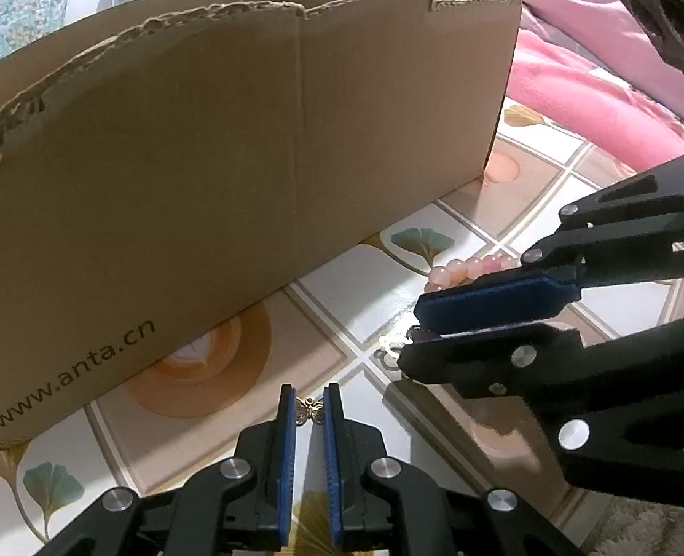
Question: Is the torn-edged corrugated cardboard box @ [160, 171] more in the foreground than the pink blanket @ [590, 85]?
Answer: Yes

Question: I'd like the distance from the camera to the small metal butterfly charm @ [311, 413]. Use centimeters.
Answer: It's about 12.2cm away.

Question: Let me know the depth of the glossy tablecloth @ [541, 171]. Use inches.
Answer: It's roughly 8.6in from the lens.

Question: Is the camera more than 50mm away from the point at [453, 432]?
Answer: Yes

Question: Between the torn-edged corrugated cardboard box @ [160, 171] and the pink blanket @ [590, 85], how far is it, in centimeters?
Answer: approx 38.9cm

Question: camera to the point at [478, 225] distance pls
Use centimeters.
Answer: About 18.9cm.

